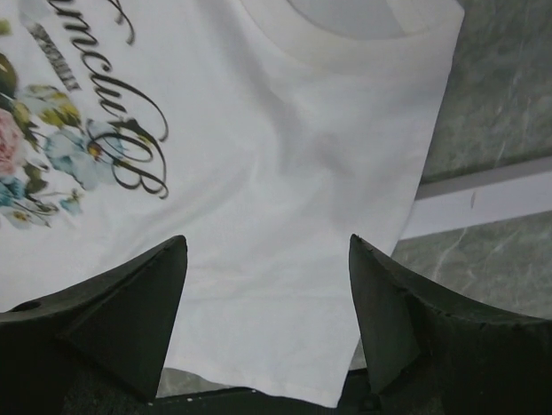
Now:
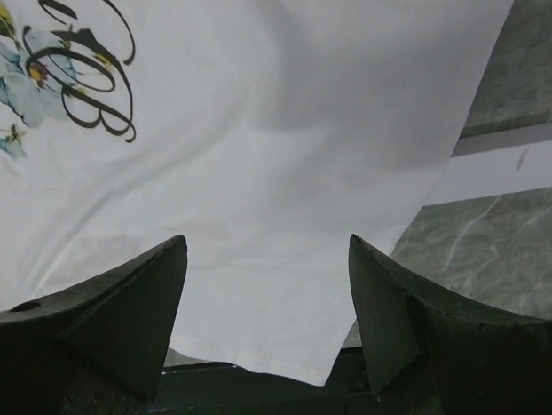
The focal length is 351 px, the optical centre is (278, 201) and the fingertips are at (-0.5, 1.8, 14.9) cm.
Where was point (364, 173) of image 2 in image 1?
[350, 214]
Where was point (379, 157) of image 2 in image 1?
[360, 201]
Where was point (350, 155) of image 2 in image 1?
[337, 200]
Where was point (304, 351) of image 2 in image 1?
[315, 373]
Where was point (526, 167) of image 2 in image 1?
[479, 205]
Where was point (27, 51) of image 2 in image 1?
[88, 136]
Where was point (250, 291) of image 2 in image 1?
[264, 319]
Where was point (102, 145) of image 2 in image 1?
[141, 202]
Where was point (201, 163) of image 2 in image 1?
[219, 212]
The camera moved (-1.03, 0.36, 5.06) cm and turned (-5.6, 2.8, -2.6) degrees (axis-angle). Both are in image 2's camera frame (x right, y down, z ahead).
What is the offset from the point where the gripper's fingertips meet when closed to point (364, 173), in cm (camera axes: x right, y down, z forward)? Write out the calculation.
Same point in image 1: (350, 214)
Lens distortion: small
With the camera's turn undone = (350, 214) rotated by (5.6, -2.8, 2.6) degrees = (332, 183)
Disparity in x = 332 - 364 = -32 px
Pixels from centre = 332 - 278 = 54 px
Depth = (focal length * move right - pixels from centre * move ahead) / disparity = (351 * (-1.03) - 54 * 5.06) / (-32) = (-361.53 - 273.24) / (-32) = -634.77 / (-32) = 19.8 cm
Right of the camera = (x - centre x) * depth / focal length = (364 - 278) * 19.8 / 351 = 4.9 cm
Down from the camera = (y - centre y) * depth / focal length = (173 - 201) * 19.8 / 351 = -1.6 cm
From the fingertips = (right, down, depth) - fingertips = (4.9, -1.6, 19.8) - (-0.5, 1.8, 14.9) = (5.4, -3.4, 4.9) cm
Between the fingers? no
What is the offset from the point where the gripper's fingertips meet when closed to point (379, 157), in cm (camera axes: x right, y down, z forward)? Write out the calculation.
Same point in image 1: (360, 201)
Lens distortion: small
With the camera's turn undone = (360, 201) rotated by (5.6, -2.8, 2.6) degrees = (343, 170)
Disparity in x = 343 - 379 = -36 px
Pixels from centre = 343 - 278 = 65 px
Depth = (focal length * move right - pixels from centre * move ahead) / disparity = (351 * (-1.03) - 65 * 5.06) / (-36) = (-361.53 - 328.9) / (-36) = -690.43 / (-36) = 19.2 cm
Right of the camera = (x - centre x) * depth / focal length = (379 - 278) * 19.2 / 351 = 5.5 cm
Down from the camera = (y - centre y) * depth / focal length = (157 - 201) * 19.2 / 351 = -2.4 cm
From the fingertips = (right, down, depth) - fingertips = (5.5, -2.4, 19.2) - (-0.5, 1.8, 14.9) = (6.0, -4.2, 4.3) cm
Between the fingers? no
